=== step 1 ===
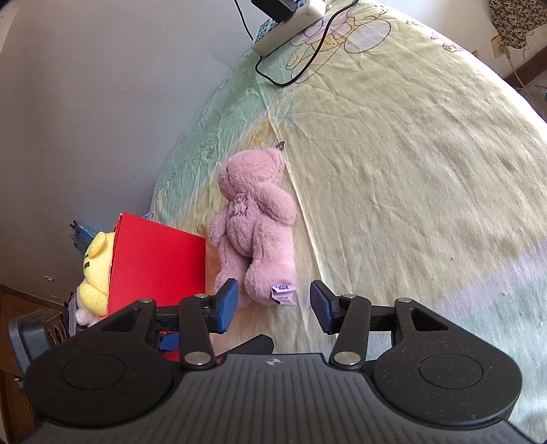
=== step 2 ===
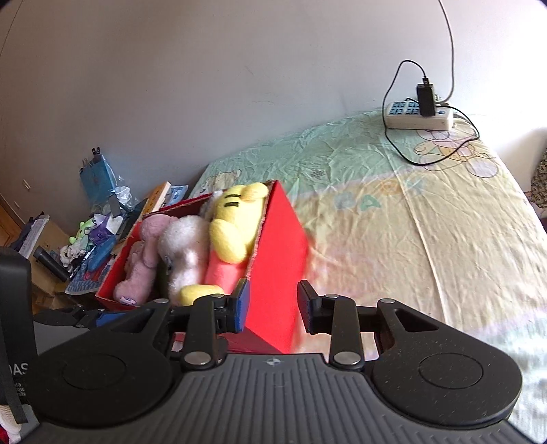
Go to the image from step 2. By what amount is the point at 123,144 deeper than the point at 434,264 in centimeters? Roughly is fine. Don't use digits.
Fifty-four centimetres

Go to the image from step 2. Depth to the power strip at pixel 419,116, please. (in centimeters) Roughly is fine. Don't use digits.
Forty-seven centimetres

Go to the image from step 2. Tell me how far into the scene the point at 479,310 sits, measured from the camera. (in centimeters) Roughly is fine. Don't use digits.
Twenty-one centimetres

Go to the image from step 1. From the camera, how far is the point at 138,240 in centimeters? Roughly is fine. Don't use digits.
Twenty-nine centimetres

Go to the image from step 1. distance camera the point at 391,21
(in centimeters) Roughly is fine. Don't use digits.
Twenty centimetres

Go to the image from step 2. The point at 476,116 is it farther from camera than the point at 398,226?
Yes

